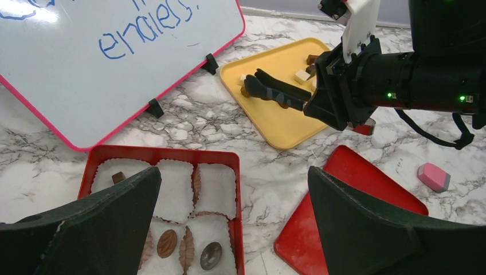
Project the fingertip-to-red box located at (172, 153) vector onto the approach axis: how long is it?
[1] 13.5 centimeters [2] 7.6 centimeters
[1] 13.5 centimeters
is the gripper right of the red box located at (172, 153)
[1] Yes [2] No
[1] Yes
